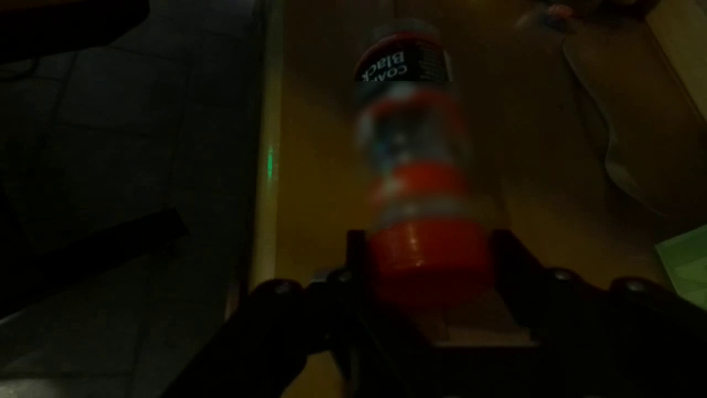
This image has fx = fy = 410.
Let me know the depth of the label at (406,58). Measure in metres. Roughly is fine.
0.19m.

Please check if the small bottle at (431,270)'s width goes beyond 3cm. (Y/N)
Y.

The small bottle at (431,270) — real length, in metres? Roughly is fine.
0.14m.

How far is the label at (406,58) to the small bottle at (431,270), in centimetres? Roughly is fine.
10cm.

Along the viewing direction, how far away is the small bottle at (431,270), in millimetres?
141mm.

